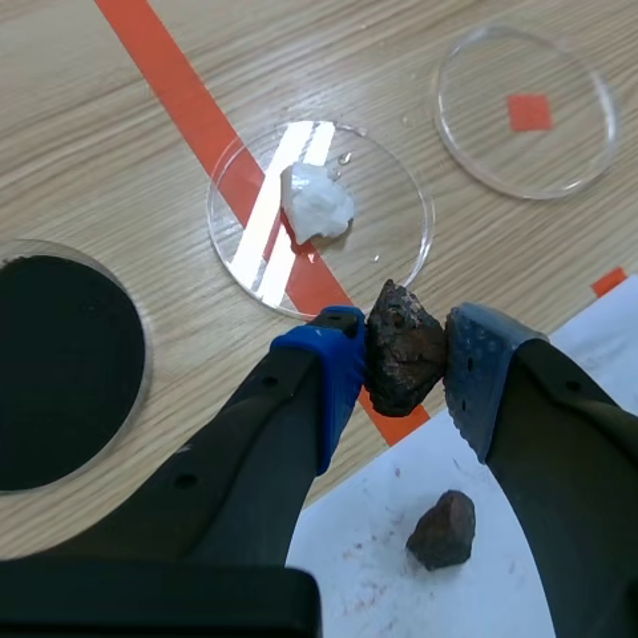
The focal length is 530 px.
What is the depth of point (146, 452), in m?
0.188
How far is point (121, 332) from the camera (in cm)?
19.5
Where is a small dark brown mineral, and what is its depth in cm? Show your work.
Pixel: (440, 541)
Opposite edges: (420, 563), (473, 507)
Span in pixels = √((473 - 420)² + (563 - 507)²) = 77 px
Real span ≈ 2.7 cm
Depth = focal length × real span / span in pixels = 530 × 2.7 / 77 = 18.6 cm
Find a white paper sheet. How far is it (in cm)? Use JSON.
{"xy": [351, 534], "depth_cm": 19.2}
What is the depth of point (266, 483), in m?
0.089
